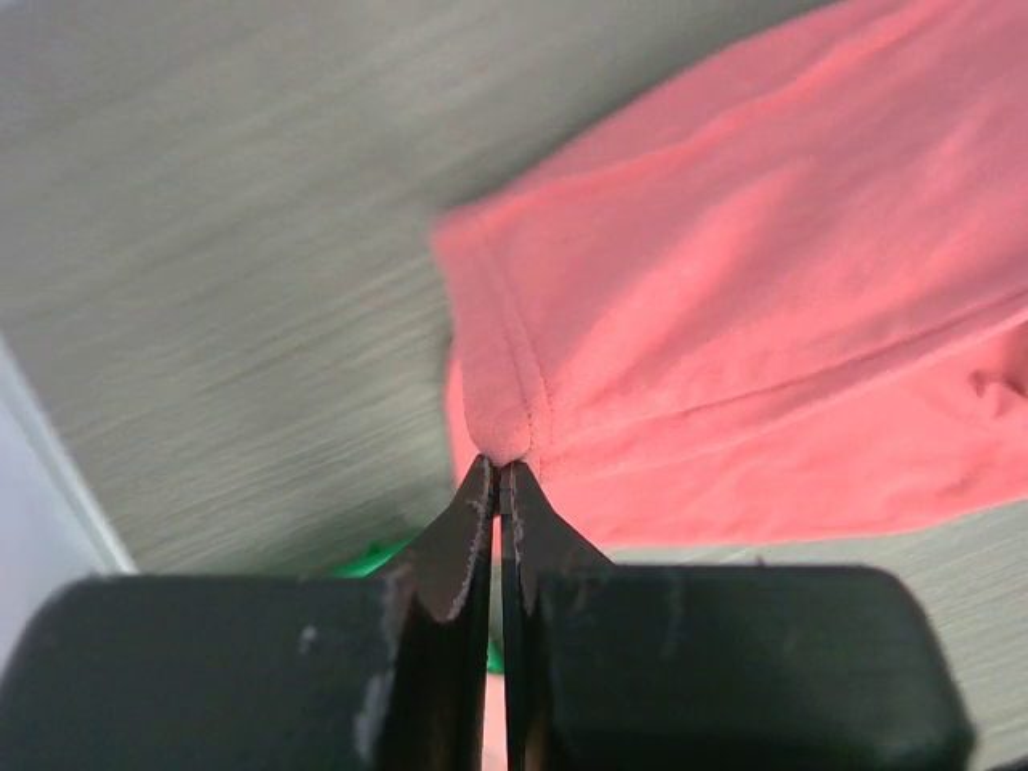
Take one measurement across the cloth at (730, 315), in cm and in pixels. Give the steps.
True span ≈ 29.4 cm
Endpoints: (730, 47), (730, 543)
Apparent span = 543 - 47 = 496 px
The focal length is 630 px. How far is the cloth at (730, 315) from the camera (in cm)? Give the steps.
Depth = focal length · true span / apparent span = 630 · 29.4 / 496 = 37.3 cm
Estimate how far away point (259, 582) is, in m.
0.03
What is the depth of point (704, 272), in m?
0.35
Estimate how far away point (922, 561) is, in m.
0.41
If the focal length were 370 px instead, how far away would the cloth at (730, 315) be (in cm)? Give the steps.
Depth = focal length · true span / apparent span = 370 · 29.4 / 496 = 21.9 cm
